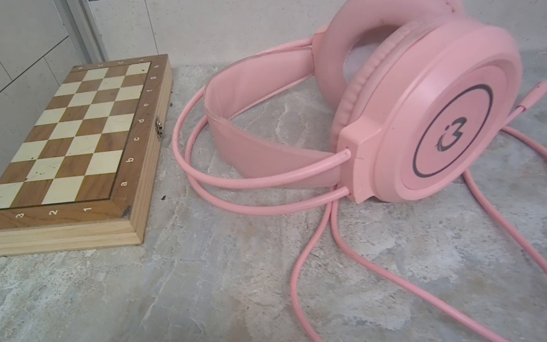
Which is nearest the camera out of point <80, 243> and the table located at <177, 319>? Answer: The table located at <177, 319>
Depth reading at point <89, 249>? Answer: Approx. 18.7 cm
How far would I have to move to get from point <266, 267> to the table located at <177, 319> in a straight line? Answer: Approx. 6.4 cm
